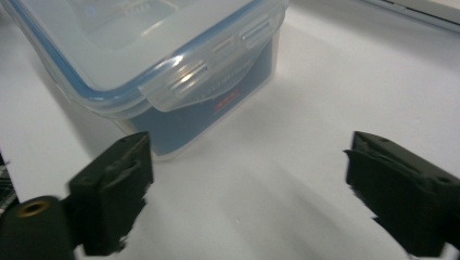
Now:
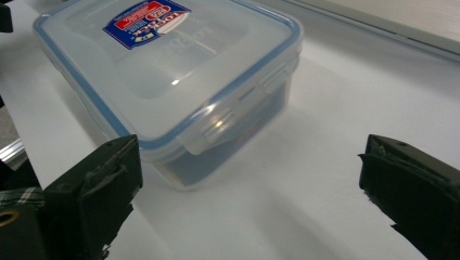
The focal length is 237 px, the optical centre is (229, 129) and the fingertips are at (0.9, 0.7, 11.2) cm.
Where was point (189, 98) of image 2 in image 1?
[157, 48]
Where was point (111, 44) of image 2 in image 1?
out of view
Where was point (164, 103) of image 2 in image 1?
[127, 53]
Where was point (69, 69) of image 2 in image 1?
[27, 21]
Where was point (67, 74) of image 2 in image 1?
[25, 26]
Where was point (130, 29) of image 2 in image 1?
out of view
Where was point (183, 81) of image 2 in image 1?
[152, 31]
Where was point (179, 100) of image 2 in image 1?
[145, 50]
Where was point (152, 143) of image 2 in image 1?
[109, 93]
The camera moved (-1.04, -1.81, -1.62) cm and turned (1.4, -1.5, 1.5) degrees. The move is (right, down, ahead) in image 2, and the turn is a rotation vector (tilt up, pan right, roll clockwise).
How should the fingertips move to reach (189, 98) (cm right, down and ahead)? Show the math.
Match in image 1: (157, 48)
Lens distortion: small
Without the rotation = (157, 48) rotated by (-1.4, 1.5, -1.5) degrees = (162, 57)
Shift in y = 57 - 98 = -41 px
Pixels from centre = 57 - 129 = -72 px
Depth = (focal length * move down - pixels from centre * move ahead) / shift = (237 * (-1.81) - (-72) * (-1.62)) / (-41) = (-428.97 - 116.64) / (-41) = -545.61 / (-41) = 13.3 cm
Right of the camera = (x - centre x) * depth / focal length = (189 - 229) * 13.3 / 237 = -2.2 cm
Down from the camera = (y - centre y) * depth / focal length = (98 - 129) * 13.3 / 237 = -1.7 cm
Offset = (right, down, depth) - fingertips = (-2.2, -1.7, 13.3) - (0.9, 0.7, 11.2) = (-3.1, -2.4, 2.1) cm
Between the fingers? no
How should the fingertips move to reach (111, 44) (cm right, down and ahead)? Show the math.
Match in image 1: out of view, so can't triangulate
Estimated depth: about 16.1 cm
Right of the camera = (x - centre x) * depth / focal length = (111 - 229) * 16.1 / 237 = -8.0 cm
Down from the camera = (y - centre y) * depth / focal length = (44 - 129) * 16.1 / 237 = -5.8 cm
Offset = (right, down, depth) - fingertips = (-8.0, -5.8, 16.1) - (0.9, 0.7, 11.2) = (-8.9, -6.5, 4.9) cm
Between the fingers? no
